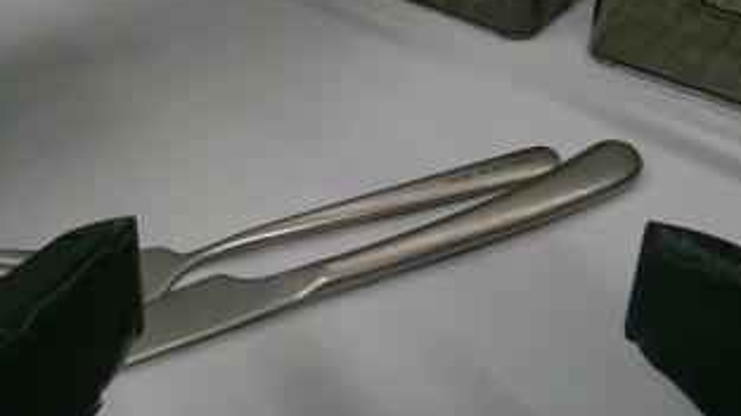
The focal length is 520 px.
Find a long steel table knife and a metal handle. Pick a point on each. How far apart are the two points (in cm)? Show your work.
Long steel table knife: pixel (226, 301), depth ≈ 15.9 cm
Metal handle: pixel (602, 171), depth ≈ 15.8 cm
Offset in the image plane ≈ 12.3 cm
Depth offset = 15.9 - 15.8 = 0.1 cm
Distance = √(offset in the image plane² + depth offset²) = √(12.3² + 0.1²) = 12.3 cm
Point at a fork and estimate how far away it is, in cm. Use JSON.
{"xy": [477, 178], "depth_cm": 17.0}
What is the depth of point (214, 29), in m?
0.277
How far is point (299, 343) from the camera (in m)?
0.148
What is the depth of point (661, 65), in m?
0.182
